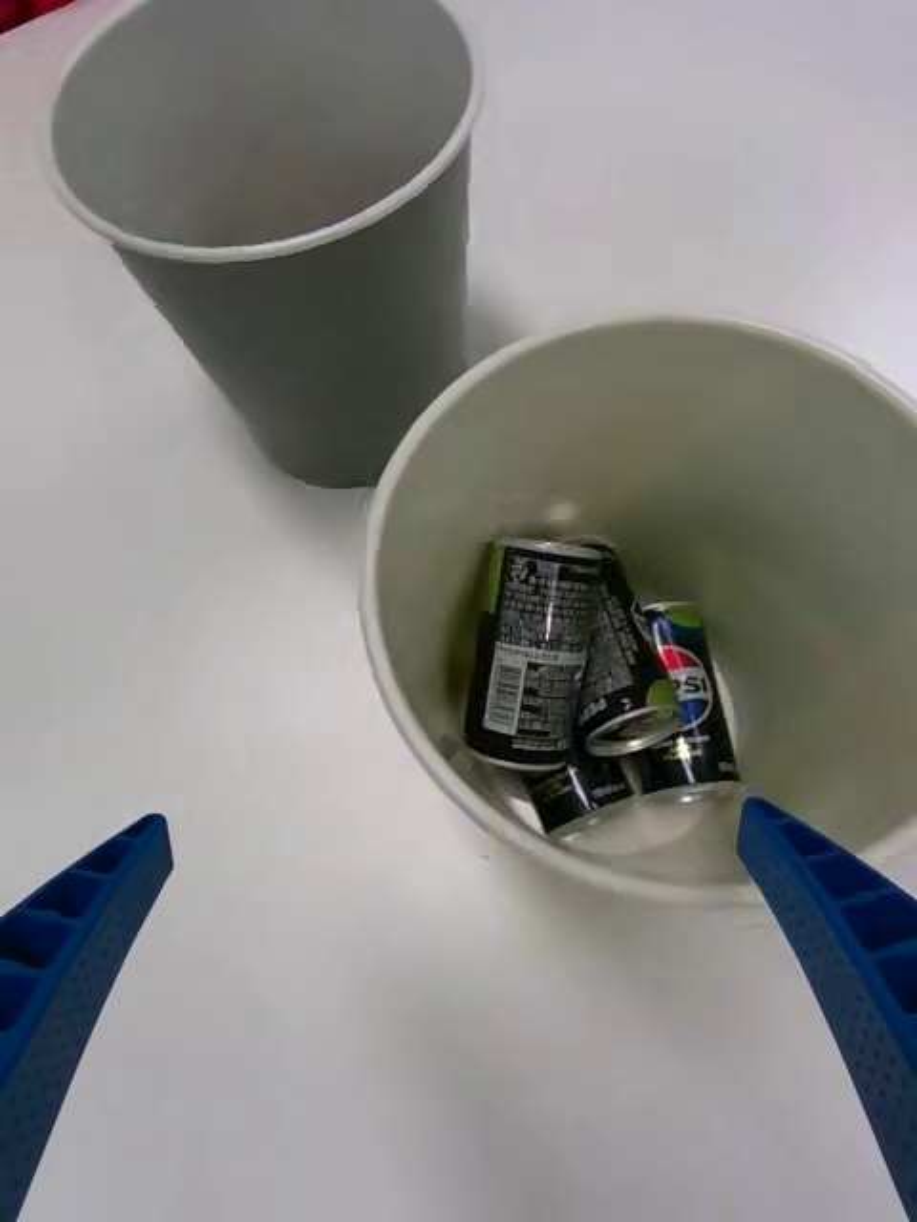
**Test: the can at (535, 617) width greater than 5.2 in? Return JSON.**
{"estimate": false}

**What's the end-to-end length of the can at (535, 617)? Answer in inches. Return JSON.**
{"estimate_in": 4.2}

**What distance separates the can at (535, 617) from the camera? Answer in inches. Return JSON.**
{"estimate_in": 13.6}

